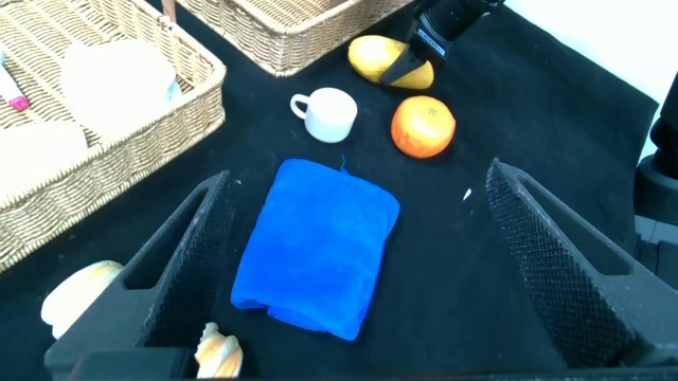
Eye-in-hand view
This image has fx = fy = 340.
Tell me the width of the cloth in the real world. Tell me briefly.
Probably around 11.8 cm.
